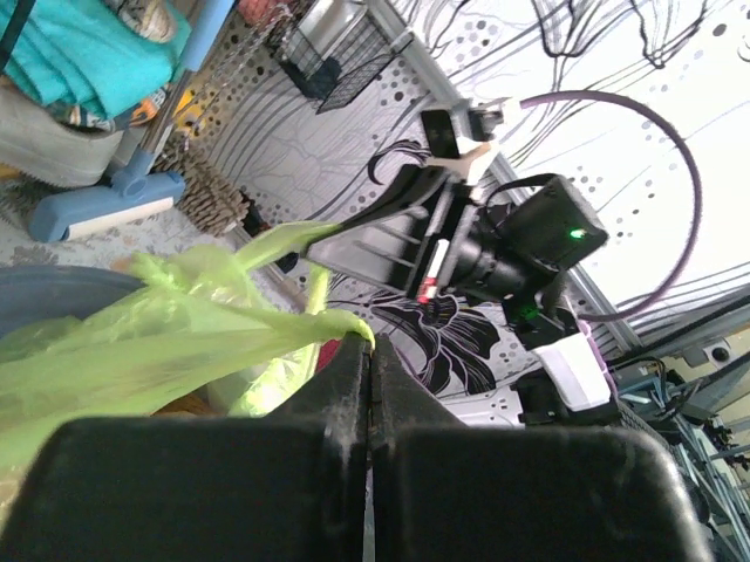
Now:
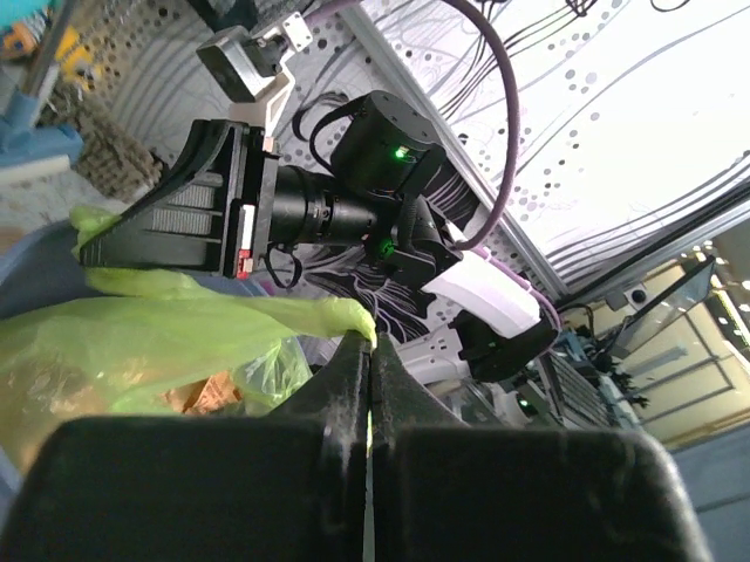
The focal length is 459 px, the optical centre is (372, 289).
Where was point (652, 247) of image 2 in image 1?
[735, 304]
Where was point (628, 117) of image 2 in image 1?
[710, 168]
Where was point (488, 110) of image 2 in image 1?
[558, 159]
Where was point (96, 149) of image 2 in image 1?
[196, 190]
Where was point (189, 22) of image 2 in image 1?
[281, 79]
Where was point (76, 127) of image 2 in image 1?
[181, 171]
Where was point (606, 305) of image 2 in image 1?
[683, 360]
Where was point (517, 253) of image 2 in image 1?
[585, 300]
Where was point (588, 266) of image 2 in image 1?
[664, 318]
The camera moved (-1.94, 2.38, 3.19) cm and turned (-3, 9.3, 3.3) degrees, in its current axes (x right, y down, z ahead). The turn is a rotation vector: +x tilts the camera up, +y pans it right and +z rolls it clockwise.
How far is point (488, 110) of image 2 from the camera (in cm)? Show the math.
In image 1: (558, 159)
Lens distortion: small
Without the rotation = (558, 159) rotated by (3, -9.3, -3.3) degrees = (470, 132)
Parallax in y = 132 - 110 = 22 px
Pixels from centre = 132 - 289 = -157 px
Depth = (focal length * move down - pixels from centre * move ahead) / parallax = (459 * 2.38 - (-157) * 3.19) / 22 = (1092.42 - (-500.83)) / 22 = 1593.25 / 22 = 72.4 cm
